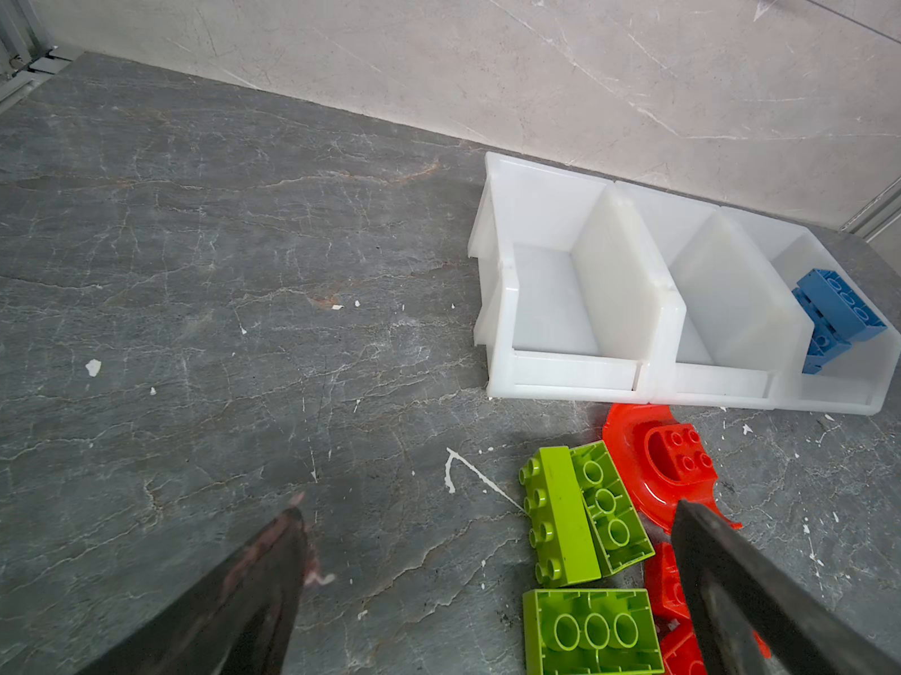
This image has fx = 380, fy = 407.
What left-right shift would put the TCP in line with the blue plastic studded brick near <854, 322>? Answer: 29.9 cm right
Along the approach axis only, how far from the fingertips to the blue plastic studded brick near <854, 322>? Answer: 21.2 cm
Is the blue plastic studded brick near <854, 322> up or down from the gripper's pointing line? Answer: down
